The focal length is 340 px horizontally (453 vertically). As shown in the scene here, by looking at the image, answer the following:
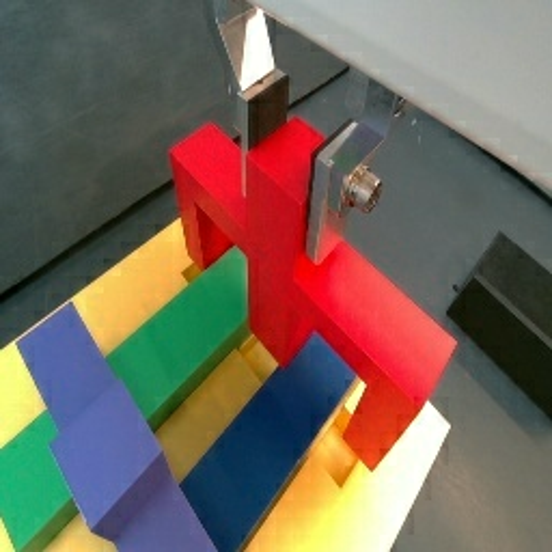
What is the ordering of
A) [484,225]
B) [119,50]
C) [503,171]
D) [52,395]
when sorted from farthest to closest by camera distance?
[503,171]
[484,225]
[119,50]
[52,395]

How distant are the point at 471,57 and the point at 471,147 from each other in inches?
19.66

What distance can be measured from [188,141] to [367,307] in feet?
0.391

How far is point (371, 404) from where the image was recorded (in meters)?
0.145

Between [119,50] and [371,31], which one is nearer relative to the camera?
[371,31]

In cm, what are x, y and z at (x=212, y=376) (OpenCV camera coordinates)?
(-3.8, 4.9, 22.6)

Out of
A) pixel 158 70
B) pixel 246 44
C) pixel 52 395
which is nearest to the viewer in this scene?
pixel 246 44

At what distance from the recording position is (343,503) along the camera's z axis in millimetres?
200

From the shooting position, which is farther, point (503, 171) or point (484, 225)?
point (503, 171)

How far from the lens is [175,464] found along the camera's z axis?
0.649ft

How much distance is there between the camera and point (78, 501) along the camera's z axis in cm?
12.1

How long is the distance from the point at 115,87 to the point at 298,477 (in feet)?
1.010

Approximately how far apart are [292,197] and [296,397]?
104 mm

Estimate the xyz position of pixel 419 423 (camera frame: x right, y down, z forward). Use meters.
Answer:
(0.102, 0.074, 0.227)

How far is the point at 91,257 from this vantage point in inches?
12.56

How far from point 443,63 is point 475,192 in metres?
0.440

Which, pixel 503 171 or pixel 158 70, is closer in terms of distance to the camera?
pixel 158 70

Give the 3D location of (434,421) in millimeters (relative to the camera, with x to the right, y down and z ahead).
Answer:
(113, 74, 229)

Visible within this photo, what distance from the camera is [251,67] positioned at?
12.4 centimetres

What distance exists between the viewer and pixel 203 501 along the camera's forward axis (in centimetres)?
16.8

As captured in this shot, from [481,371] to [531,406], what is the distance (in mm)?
46

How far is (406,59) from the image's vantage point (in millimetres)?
66

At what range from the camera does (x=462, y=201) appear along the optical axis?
42.1cm
